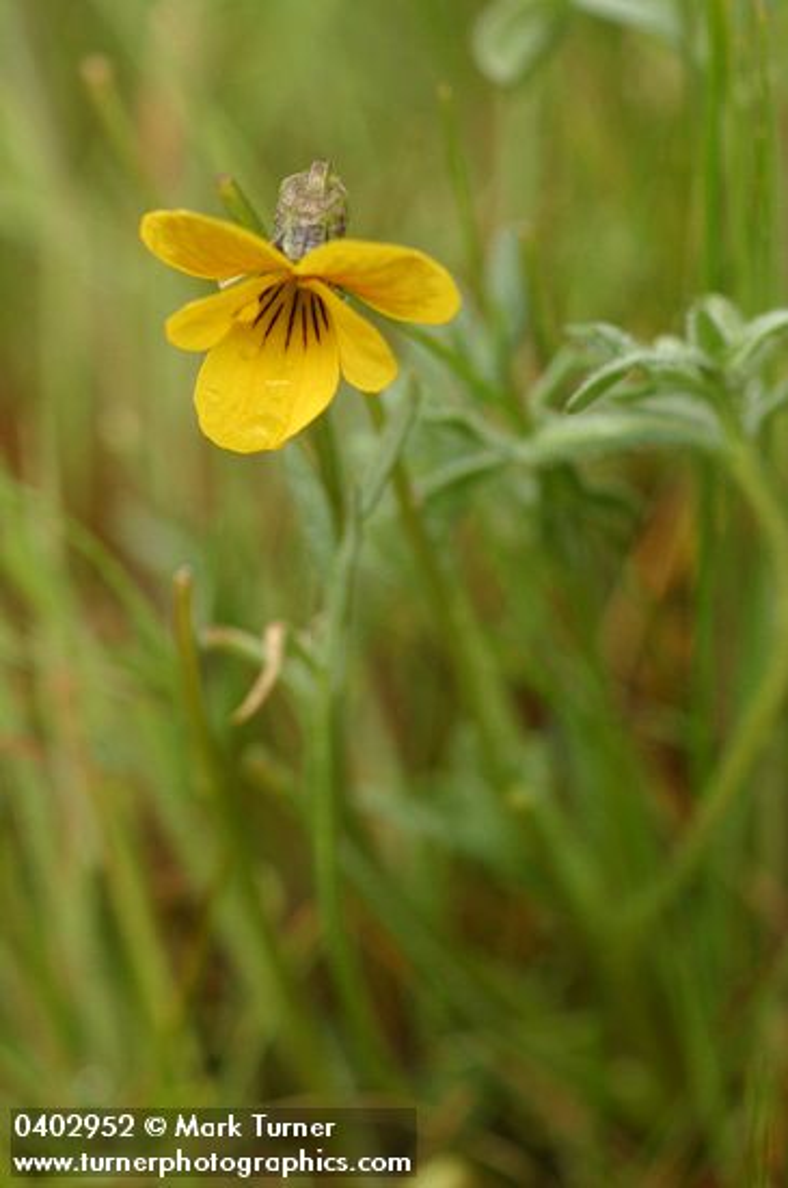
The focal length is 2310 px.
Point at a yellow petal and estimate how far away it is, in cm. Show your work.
Location: (268, 374)
Edge pixels: (216, 443), (320, 307)
Apparent size = sqrt((320 - 216)^2 + (443 - 307)^2) = 171 px
True size ≈ 1.1 cm
Depth = focal length * true size / apparent size = 2310 * 1.1 / 171 = 14.9 cm
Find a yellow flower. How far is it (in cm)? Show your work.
Location: (288, 322)
Edge pixels: (167, 329), (456, 312)
Apparent size = sqrt((456 - 167)^2 + (329 - 312)^2) = 289 px
True size ≈ 1.8 cm
Depth = focal length * true size / apparent size = 2310 * 1.8 / 289 = 14.4 cm
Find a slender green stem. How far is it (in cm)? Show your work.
Location: (333, 774)
Edge pixels: (327, 417), (365, 1078)
Apparent size = sqrt((365 - 327)^2 + (1078 - 417)^2) = 662 px
True size ≈ 4.6 cm
Depth = focal length * true size / apparent size = 2310 * 4.6 / 662 = 16.1 cm
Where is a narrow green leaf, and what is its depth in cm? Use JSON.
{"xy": [603, 381], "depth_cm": 14.3}
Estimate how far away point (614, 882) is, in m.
0.19
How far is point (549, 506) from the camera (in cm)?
17.3
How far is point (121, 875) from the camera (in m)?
0.18
